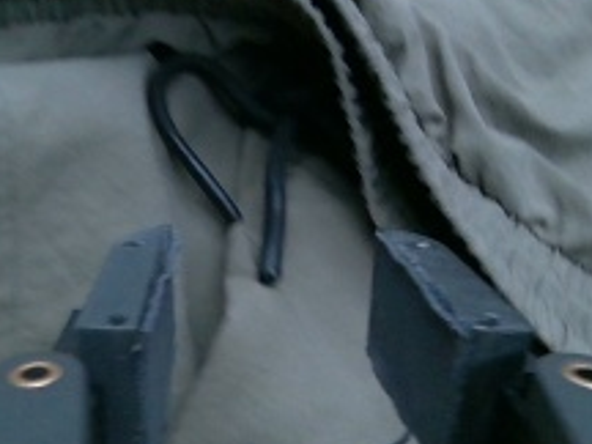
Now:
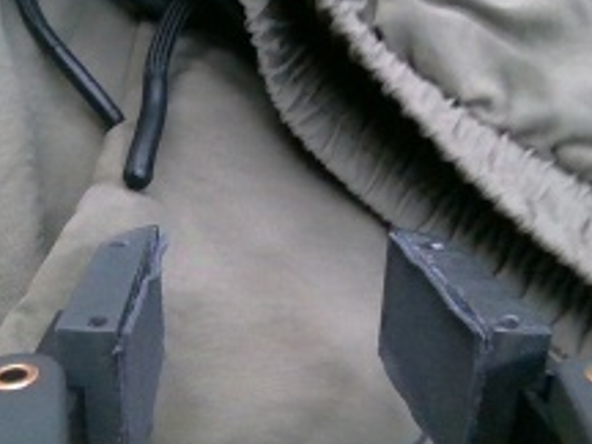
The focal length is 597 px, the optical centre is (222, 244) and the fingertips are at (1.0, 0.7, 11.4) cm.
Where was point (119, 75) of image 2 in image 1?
[230, 174]
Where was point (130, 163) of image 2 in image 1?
[263, 263]
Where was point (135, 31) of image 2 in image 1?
[242, 135]
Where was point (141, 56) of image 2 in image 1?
[255, 162]
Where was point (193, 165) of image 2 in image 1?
[304, 263]
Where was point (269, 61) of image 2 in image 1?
[368, 177]
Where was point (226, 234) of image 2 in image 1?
[332, 324]
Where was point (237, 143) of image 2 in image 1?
[336, 245]
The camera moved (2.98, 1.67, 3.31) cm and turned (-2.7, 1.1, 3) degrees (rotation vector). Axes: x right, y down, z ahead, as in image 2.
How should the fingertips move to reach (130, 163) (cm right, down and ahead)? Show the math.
Match in image 1: (263, 263)
Lens distortion: small
Without the rotation = (263, 263) rotated by (2.7, -1.1, -3) degrees = (252, 233)
Parallax in x = 252 - 130 = 122 px
Pixels from centre = 252 - 222 = 30 px
Depth = (focal length * move right - pixels from centre * move ahead) / parallax = (597 * 2.98 - 30 * 3.31) / 122 = (1779.06 - 99.3) / 122 = 1679.76 / 122 = 13.8 cm
Right of the camera = (x - centre x) * depth / focal length = (130 - 222) * 13.8 / 597 = -2.1 cm
Down from the camera = (y - centre y) * depth / focal length = (163 - 244) * 13.8 / 597 = -1.9 cm
From the fingertips = (right, down, depth) - fingertips = (-2.1, -1.9, 13.8) - (1.0, 0.7, 11.4) = (-3.1, -2.6, 2.4) cm
Would the fingertips close on that exact spot? no
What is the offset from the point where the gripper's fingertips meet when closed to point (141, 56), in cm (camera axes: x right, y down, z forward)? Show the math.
Match in image 1: (255, 162)
Lens distortion: small
Without the rotation = (255, 162) rotated by (2.7, -1.1, -3) degrees = (239, 132)
Parallax in x = 239 - 141 = 98 px
Pixels from centre = 239 - 222 = 17 px
Depth = (focal length * move right - pixels from centre * move ahead) / parallax = (597 * 2.98 - 17 * 3.31) / 98 = (1779.06 - 56.27) / 98 = 1722.79 / 98 = 17.6 cm
Right of the camera = (x - centre x) * depth / focal length = (141 - 222) * 17.6 / 597 = -2.4 cm
Down from the camera = (y - centre y) * depth / focal length = (56 - 244) * 17.6 / 597 = -5.5 cm
From the fingertips = (right, down, depth) - fingertips = (-2.4, -5.5, 17.6) - (1.0, 0.7, 11.4) = (-3.4, -6.2, 6.2) cm
Would the fingertips close on that exact spot? no
